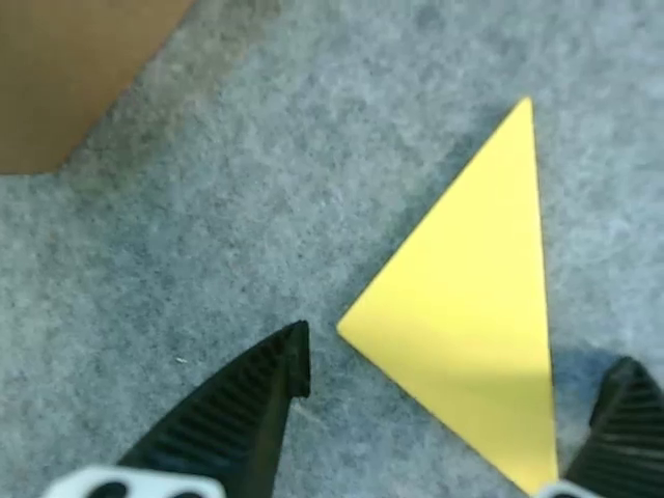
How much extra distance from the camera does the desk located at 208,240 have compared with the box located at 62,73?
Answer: Approx. 2.3 cm.
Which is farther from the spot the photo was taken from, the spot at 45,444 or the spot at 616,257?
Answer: The spot at 45,444.
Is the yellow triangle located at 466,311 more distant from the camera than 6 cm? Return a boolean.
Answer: True
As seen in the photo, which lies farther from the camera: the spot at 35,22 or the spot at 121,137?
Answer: The spot at 121,137.
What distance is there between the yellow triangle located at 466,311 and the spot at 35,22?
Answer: Approx. 11.3 cm.
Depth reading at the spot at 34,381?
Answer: Approx. 16.1 cm.
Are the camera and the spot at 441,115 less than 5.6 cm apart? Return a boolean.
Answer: False
